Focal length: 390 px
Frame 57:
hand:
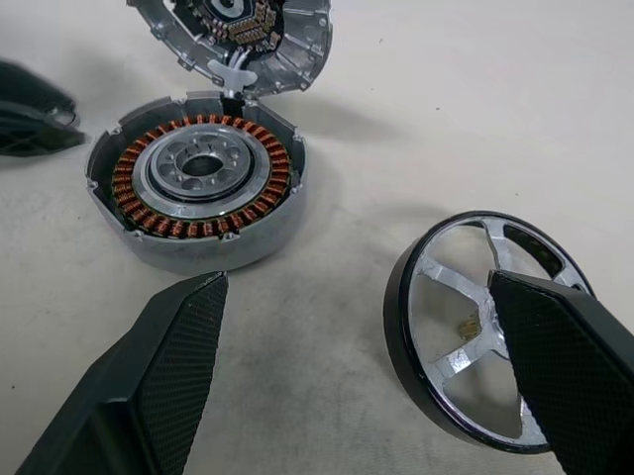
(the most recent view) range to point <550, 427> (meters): 0.08
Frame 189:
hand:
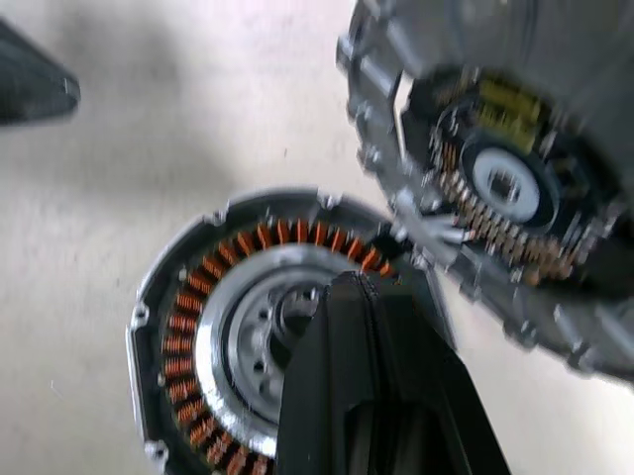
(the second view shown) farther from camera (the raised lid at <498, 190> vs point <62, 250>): point <62, 250>
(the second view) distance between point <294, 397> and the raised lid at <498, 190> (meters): 0.06
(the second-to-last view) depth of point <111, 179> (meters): 0.17
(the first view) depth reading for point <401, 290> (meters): 0.13
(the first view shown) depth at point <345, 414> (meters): 0.14
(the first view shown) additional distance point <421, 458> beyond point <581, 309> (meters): 0.06
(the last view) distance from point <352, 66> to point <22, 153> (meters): 0.12
